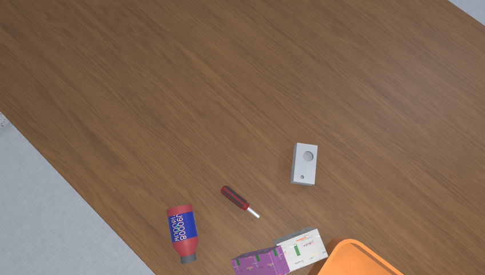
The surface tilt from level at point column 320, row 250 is 0 deg.
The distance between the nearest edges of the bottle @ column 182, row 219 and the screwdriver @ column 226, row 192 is 7cm.
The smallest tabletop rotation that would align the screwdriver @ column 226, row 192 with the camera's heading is 55 deg.
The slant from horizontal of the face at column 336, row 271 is 0 deg.
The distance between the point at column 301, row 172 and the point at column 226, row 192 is 16cm.
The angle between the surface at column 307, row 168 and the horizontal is 0 deg.
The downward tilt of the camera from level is 76 deg.
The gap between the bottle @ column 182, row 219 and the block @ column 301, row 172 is 21cm.
